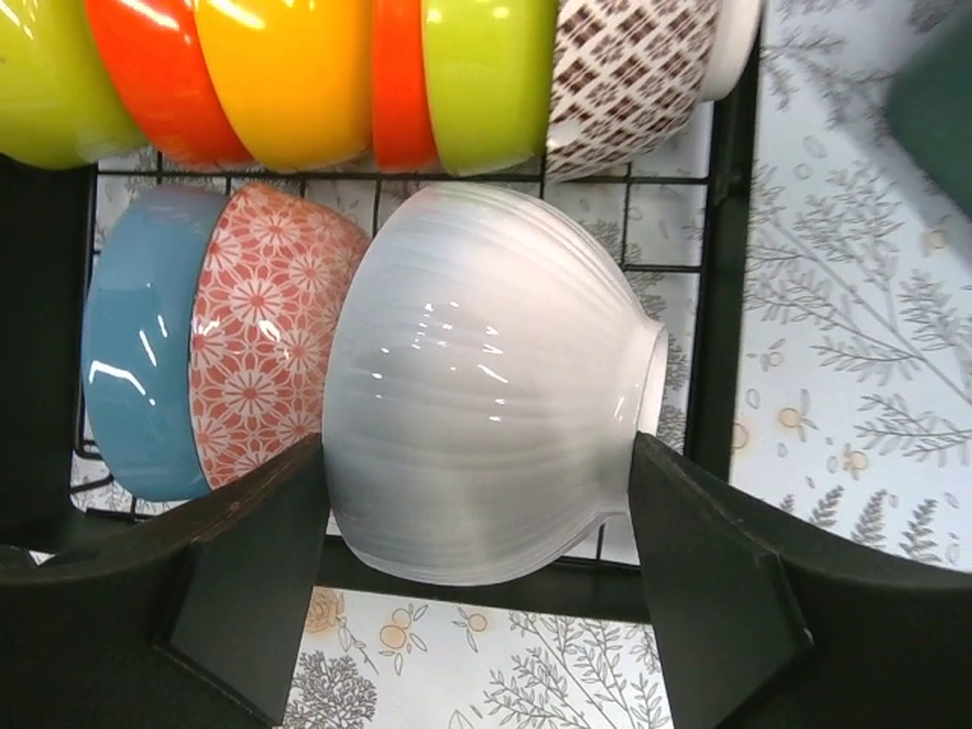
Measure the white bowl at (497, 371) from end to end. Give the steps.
True size: about 9.8 cm
Edges: (458, 584), (529, 197)
Apparent size = sqrt((529 - 458)^2 + (584 - 197)^2) = 393 px
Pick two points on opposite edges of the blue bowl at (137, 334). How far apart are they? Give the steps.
True size: about 10.0 cm
Edges: (140, 496), (160, 187)
Apparent size = sqrt((160 - 140)^2 + (496 - 187)^2) = 310 px
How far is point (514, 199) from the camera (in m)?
0.15
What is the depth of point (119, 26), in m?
0.18
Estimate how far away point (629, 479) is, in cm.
14.6
